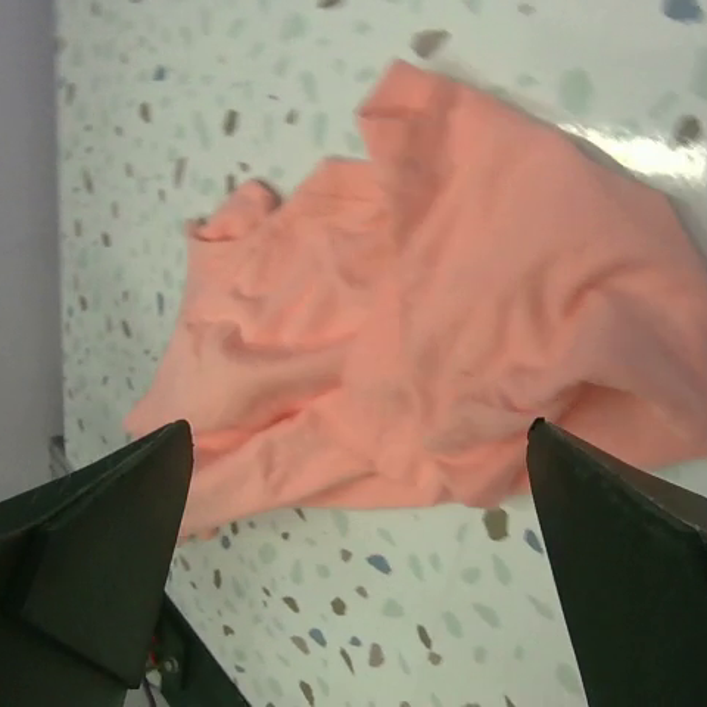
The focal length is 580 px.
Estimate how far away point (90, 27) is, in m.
0.53
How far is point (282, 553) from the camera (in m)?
0.43
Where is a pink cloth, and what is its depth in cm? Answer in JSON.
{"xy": [458, 286], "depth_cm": 23.7}
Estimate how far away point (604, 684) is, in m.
0.10
